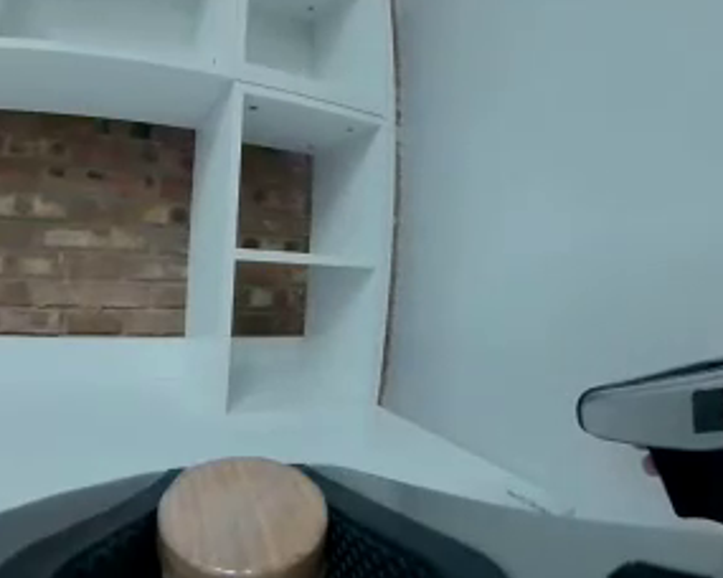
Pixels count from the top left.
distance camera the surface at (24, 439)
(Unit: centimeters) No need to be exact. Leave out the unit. 32
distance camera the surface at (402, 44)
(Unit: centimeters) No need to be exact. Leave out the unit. 107
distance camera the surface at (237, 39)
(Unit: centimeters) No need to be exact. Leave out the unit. 48
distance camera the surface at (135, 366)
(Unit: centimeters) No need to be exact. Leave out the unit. 62
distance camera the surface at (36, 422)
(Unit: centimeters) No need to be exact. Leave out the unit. 37
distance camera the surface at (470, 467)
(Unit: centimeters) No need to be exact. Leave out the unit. 49
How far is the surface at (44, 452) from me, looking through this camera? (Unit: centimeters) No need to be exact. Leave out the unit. 31
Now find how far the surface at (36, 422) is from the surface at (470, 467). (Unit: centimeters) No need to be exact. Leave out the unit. 58
